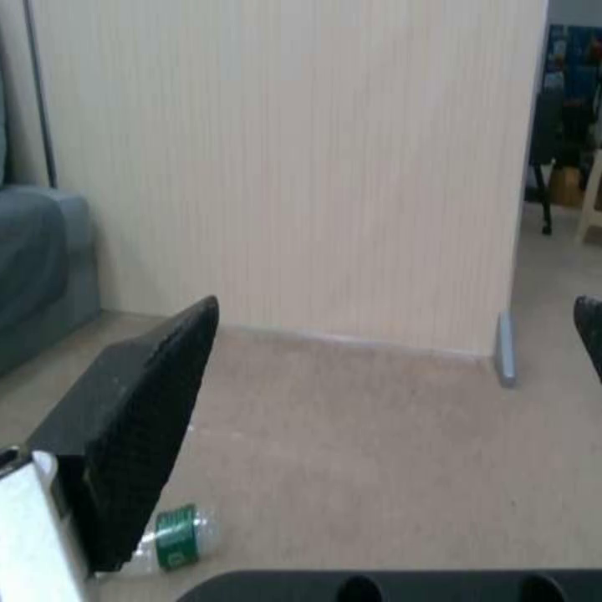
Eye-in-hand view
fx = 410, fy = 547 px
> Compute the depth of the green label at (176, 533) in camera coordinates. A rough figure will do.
Close to 24 inches.
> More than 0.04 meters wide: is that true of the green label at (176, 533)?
Yes
